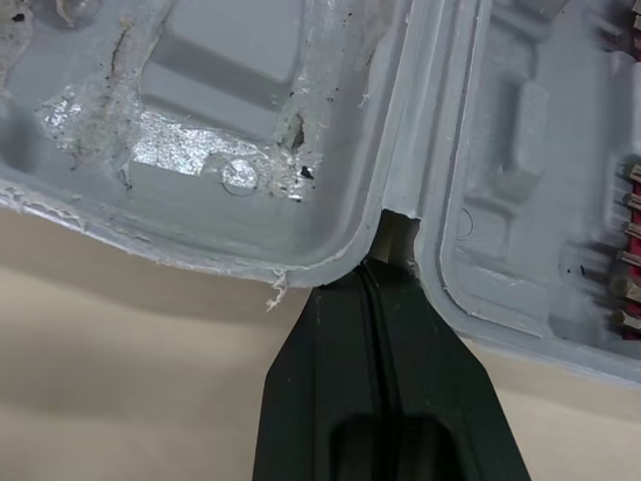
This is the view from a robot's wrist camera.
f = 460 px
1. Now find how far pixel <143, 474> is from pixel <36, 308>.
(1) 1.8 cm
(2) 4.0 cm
(2)
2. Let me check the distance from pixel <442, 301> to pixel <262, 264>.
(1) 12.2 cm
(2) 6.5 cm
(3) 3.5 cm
(3)
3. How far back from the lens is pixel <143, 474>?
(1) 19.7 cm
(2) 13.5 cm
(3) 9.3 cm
(3)
